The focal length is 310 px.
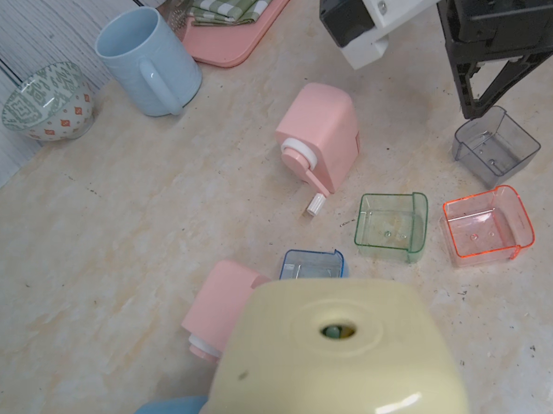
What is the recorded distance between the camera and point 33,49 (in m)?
0.502

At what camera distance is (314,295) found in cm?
7.7

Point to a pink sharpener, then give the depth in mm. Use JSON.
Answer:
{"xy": [220, 305], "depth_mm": 245}

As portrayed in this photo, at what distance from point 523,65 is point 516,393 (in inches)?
8.46

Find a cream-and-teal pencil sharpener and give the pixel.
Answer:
(337, 368)

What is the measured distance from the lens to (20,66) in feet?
1.637

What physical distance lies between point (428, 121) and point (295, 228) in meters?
0.181

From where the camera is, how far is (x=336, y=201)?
1.036 ft

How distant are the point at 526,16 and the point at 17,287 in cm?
51.9

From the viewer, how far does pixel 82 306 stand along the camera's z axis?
0.361 m

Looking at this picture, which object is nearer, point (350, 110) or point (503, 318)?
point (503, 318)

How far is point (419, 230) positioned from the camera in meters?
0.272

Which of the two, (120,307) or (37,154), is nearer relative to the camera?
(120,307)

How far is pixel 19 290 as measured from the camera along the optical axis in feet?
1.314

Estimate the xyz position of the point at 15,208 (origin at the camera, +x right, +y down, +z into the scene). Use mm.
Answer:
(-327, 5, 472)

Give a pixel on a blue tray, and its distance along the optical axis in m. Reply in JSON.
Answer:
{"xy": [310, 263], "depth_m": 0.288}

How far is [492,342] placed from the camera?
21.1 centimetres

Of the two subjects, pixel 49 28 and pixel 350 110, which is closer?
pixel 350 110

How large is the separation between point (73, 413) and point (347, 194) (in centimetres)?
31.4

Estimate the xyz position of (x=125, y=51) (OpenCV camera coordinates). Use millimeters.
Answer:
(-186, -186, 459)
